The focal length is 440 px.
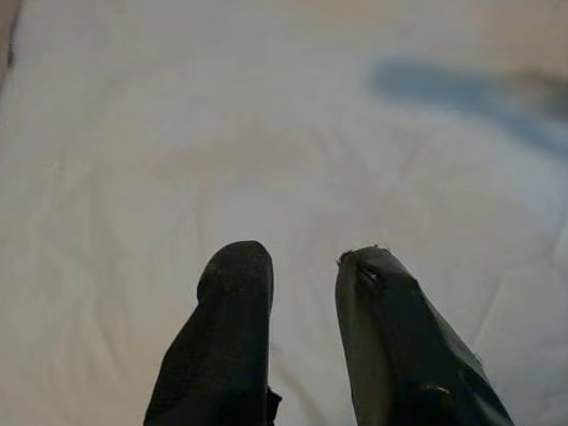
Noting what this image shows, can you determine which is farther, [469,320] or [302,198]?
[302,198]

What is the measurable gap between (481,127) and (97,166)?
350 mm

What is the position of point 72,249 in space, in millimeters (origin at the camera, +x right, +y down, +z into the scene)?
(-181, 31, 367)

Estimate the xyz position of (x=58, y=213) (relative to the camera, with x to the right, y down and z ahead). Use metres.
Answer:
(-0.208, 0.000, 0.397)

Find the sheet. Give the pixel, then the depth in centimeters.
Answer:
(458,91), 39.2 centimeters

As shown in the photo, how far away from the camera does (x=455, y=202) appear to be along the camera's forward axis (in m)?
0.332

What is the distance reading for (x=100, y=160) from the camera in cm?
43.1

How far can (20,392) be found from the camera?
11.71 inches

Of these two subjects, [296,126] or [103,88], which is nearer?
[296,126]

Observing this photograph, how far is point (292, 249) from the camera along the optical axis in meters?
0.332

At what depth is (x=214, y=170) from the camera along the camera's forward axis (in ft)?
1.296

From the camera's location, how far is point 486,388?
0.207 ft

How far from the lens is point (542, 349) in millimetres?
282

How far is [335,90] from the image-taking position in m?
0.426

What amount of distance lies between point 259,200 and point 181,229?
0.069 metres

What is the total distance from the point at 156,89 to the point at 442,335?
1.566ft

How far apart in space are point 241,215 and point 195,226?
0.128 ft

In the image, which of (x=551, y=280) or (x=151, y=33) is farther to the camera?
(x=151, y=33)
